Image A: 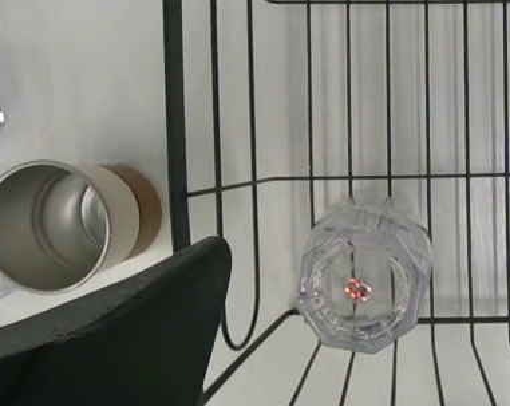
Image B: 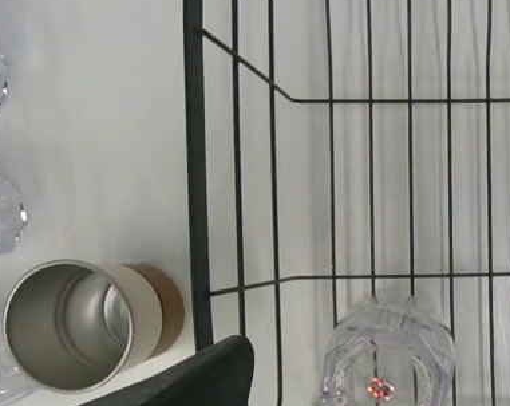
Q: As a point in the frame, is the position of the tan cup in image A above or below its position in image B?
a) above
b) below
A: a) above
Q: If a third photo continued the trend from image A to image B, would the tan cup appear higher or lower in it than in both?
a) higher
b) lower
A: b) lower
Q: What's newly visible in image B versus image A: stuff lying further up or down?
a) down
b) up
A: b) up
